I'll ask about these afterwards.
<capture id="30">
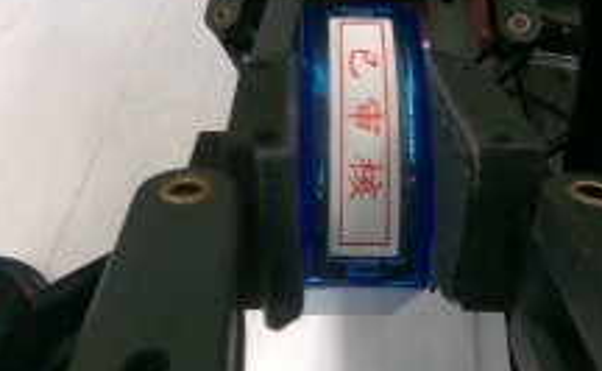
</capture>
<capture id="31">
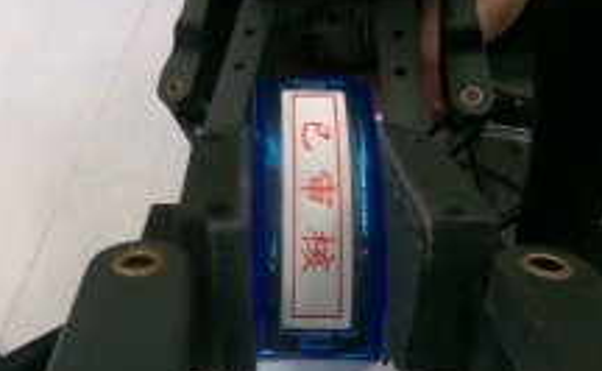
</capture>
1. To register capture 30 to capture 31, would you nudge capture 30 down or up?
down
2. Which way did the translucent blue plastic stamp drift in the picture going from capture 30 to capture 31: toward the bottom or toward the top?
toward the bottom
